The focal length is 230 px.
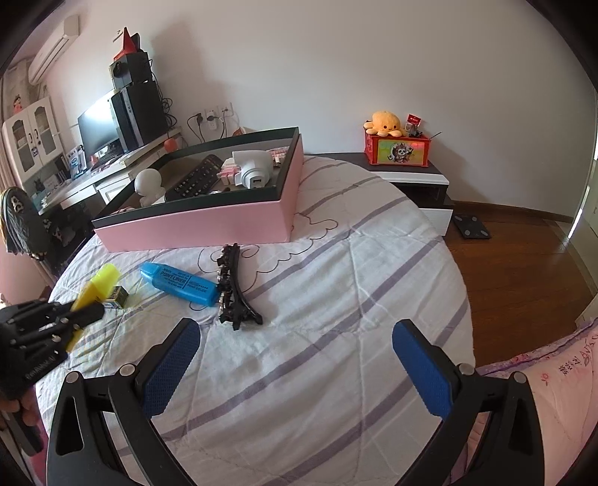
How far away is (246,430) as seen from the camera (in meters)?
0.103

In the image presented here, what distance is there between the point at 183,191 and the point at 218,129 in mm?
1142

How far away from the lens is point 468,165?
112.9cm

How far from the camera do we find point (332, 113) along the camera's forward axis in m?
1.082

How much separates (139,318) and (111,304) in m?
0.047

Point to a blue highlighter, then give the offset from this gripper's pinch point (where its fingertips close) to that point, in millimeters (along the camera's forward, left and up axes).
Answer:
(179, 285), offset (55, 102, 10)

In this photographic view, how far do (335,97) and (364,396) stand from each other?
1314 millimetres

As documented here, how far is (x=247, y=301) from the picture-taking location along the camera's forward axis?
0.576 feet

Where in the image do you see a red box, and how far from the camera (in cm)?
[398, 150], 98.4 cm

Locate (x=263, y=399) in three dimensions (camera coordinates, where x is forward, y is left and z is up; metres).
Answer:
(0.118, 0.019, -0.086)

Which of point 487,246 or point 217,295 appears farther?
point 487,246

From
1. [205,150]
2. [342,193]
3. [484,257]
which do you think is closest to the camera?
[342,193]

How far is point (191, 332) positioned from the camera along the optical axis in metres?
0.096

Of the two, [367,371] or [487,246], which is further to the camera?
[487,246]

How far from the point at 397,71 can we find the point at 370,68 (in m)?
0.154

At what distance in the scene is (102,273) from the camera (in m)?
0.162

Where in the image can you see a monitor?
(99,129)

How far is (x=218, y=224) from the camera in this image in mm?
216

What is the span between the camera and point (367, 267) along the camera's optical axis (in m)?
0.183

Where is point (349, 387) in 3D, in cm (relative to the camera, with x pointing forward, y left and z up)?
(11.7, -3.2, -7.7)
